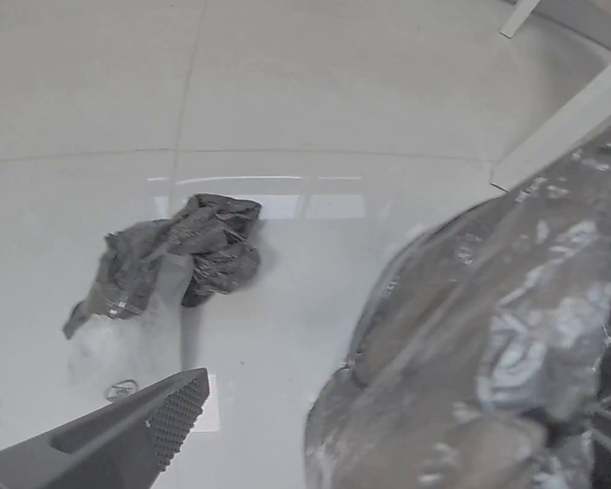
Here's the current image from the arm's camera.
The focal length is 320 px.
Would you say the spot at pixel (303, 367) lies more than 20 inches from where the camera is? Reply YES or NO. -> NO
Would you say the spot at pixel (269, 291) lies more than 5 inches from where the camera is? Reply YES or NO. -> YES
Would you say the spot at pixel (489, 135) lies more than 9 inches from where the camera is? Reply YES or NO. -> YES
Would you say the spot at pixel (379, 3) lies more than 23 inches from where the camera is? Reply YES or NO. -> NO
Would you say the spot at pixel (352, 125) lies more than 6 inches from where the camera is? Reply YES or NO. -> YES
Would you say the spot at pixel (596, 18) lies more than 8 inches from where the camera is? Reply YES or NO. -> YES
